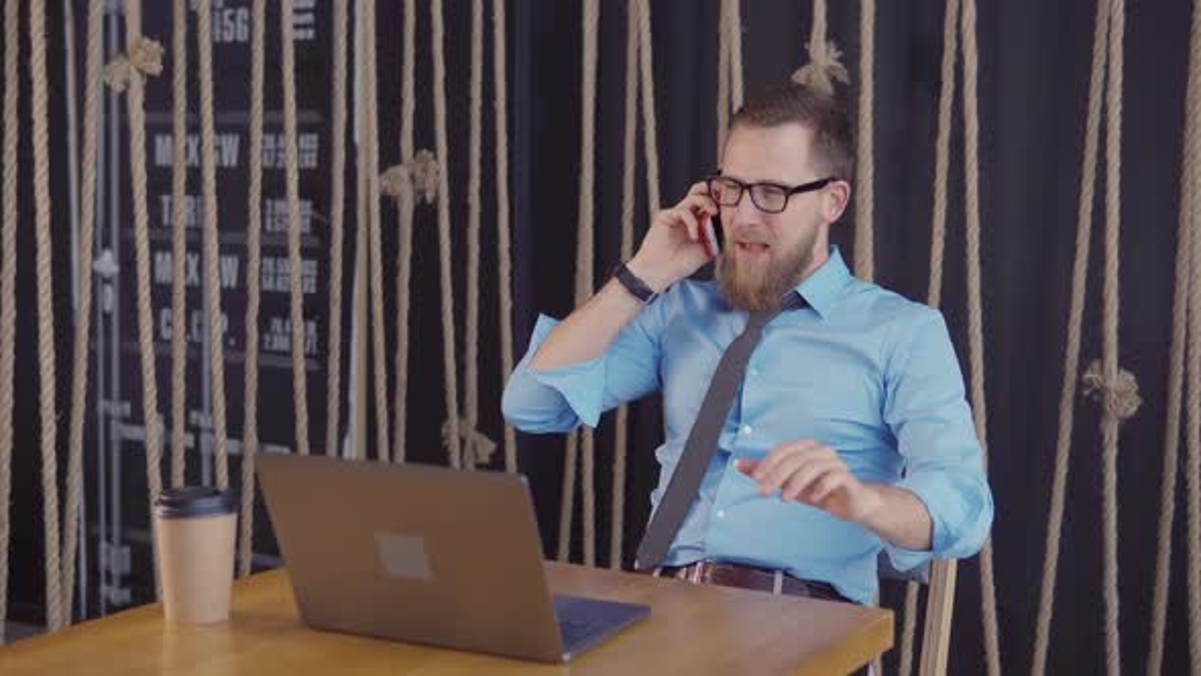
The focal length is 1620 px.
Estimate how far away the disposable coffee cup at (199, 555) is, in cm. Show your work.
Opposite edges: (194, 486), (194, 624)
Physical size: about 14.3 cm
Size in pixels = 624 - 486 = 138 px
Depth = focal length * physical size / size in pixels = 1620 * 14.3 / 138 = 167.9 cm
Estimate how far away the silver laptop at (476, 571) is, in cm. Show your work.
Opposite edges: (284, 569), (651, 608)
Physical size: about 35.3 cm
Size in pixels = sqrt((651 - 284)^2 + (608 - 569)^2) = 369 px
Depth = focal length * physical size / size in pixels = 1620 * 35.3 / 369 = 155.0 cm
